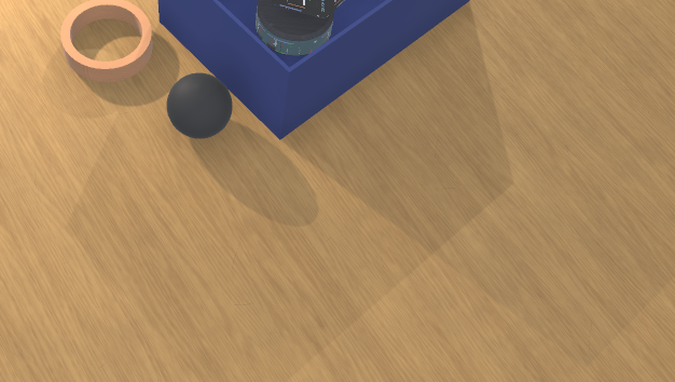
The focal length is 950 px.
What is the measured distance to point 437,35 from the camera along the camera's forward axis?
1.086m

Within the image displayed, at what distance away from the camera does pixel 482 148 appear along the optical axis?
1018 millimetres

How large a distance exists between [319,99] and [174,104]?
0.155m

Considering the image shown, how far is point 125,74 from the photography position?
0.999 m

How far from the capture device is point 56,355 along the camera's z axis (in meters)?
0.852

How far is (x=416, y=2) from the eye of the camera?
0.998 m

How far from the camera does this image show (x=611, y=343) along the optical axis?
0.927 meters

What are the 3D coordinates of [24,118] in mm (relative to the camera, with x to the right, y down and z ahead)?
(-323, -75, 966)

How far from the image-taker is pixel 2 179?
0.930 meters

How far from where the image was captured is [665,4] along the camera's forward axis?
115.1cm

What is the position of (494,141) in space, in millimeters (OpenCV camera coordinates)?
(168, -53, 1024)

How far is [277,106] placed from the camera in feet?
3.112

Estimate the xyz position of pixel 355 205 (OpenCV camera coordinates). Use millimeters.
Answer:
(18, 15, 965)
